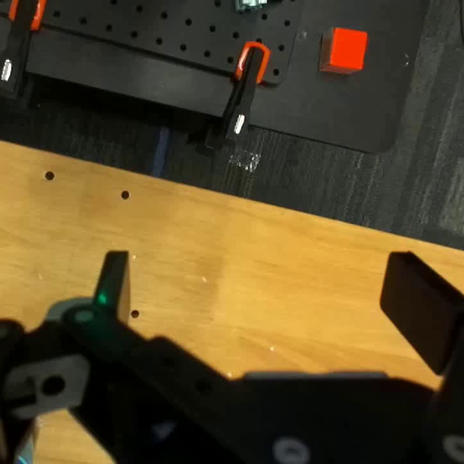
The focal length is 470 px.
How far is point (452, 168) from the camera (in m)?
1.40
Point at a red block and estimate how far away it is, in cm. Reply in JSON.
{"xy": [344, 40], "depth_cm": 50.0}
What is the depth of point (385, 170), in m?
1.37
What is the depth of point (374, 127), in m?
0.54
